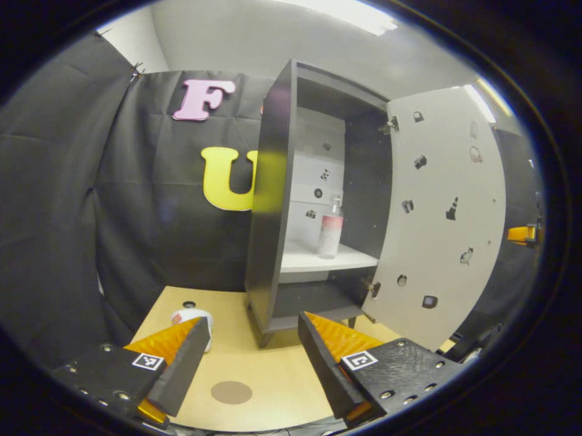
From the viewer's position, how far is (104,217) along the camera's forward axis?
0.176 m

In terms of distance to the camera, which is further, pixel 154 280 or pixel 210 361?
pixel 154 280

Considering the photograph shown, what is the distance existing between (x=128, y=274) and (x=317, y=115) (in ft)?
1.245

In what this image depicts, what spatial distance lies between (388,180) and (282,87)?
0.471 feet

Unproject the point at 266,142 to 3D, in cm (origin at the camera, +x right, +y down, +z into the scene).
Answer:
(-2.1, -8.3, 17.3)

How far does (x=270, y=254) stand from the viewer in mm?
140

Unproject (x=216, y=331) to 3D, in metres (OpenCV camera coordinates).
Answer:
(-0.074, 0.141, 0.165)

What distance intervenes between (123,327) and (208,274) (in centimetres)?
22.4

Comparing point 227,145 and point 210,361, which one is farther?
point 227,145

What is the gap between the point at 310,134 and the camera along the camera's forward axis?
0.753ft

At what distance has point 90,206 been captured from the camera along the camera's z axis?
0.155 metres

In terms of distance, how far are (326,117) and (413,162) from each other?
146 mm

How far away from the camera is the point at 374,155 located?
0.199 meters

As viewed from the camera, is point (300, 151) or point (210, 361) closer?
point (210, 361)

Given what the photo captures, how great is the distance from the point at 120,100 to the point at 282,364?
457 mm

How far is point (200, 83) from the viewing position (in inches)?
8.25

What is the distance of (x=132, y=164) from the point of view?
0.621 ft

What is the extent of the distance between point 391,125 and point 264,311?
0.778ft

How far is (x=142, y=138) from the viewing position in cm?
19.0

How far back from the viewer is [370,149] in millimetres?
206

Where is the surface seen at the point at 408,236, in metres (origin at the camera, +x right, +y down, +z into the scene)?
(0.109, 0.018, 0.153)
